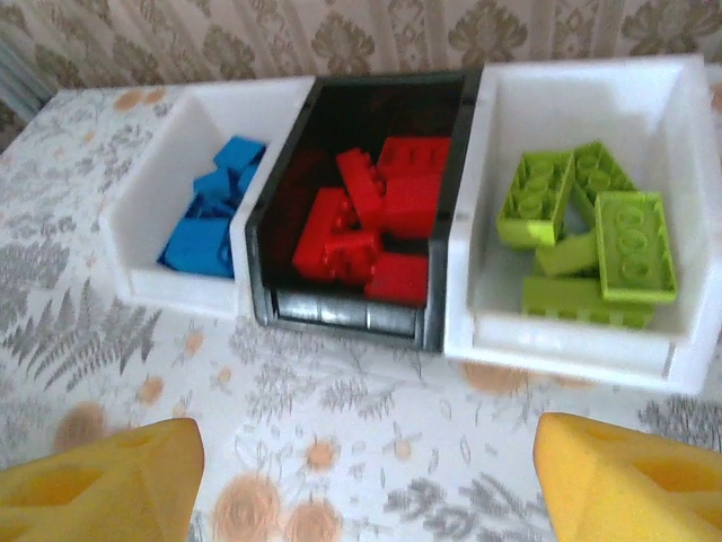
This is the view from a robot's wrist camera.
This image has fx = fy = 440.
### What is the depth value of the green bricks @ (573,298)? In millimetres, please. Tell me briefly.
I'd estimate 234 millimeters.

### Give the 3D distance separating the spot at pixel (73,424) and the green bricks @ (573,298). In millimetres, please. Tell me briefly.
Estimated: 344 millimeters.

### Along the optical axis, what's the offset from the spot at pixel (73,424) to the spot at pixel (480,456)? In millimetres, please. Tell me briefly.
Roughly -76 millimeters.

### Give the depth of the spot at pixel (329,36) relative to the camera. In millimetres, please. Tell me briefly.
About 436 millimeters from the camera.

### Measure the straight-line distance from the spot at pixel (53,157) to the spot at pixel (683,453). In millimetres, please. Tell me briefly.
I get 633 millimeters.

